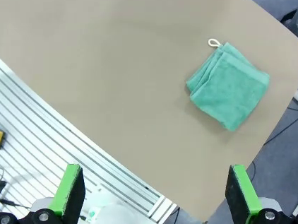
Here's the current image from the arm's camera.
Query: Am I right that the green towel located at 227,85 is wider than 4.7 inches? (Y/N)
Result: Y
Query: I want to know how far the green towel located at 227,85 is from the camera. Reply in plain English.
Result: The green towel located at 227,85 lies at roughly 25.3 inches from the camera.
